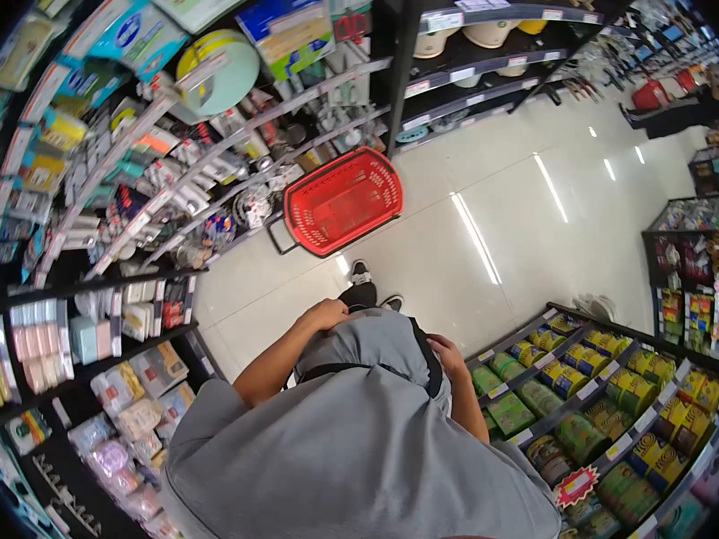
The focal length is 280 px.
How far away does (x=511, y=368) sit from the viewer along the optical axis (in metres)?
1.064

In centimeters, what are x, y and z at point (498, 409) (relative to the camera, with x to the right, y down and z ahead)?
(54.7, 54.9, 88.4)

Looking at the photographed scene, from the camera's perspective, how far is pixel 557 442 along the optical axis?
0.587 meters

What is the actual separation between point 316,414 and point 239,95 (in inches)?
25.10

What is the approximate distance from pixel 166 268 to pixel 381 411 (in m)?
1.244

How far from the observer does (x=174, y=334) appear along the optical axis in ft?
4.138

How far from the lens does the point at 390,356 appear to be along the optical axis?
0.474 metres

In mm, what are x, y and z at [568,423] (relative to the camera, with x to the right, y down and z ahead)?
(700, 515, 615)

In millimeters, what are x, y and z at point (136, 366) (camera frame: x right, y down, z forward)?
(-1000, 435, 874)

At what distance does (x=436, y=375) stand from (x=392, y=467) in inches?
12.74

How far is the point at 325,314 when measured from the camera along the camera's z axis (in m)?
0.547

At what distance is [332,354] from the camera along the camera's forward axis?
48.8cm

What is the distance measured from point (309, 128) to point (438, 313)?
121.3cm

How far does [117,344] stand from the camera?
73.7 centimetres

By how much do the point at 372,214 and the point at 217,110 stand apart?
95.5 cm

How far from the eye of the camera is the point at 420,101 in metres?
1.054

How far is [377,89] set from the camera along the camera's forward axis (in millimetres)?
719
